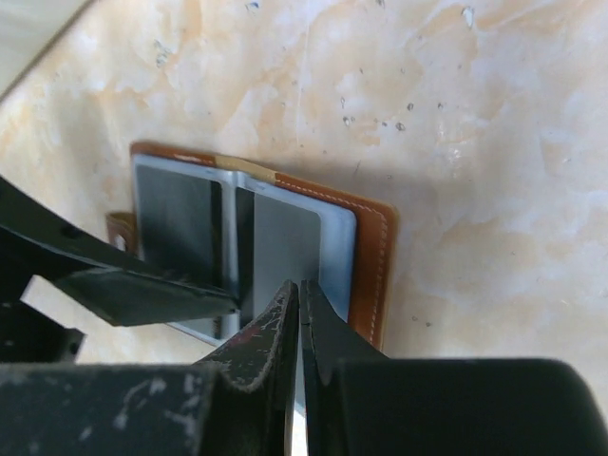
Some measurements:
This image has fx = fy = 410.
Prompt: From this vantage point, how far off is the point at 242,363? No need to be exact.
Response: 8 cm

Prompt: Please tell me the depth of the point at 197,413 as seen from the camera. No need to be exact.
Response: 3 cm

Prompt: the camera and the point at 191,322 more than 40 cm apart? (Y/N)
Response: N

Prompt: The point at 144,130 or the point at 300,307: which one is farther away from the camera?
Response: The point at 144,130

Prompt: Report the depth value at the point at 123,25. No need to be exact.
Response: 20 cm

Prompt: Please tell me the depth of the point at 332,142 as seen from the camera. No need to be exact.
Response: 16 cm

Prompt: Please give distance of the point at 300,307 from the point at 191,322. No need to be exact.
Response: 13 cm

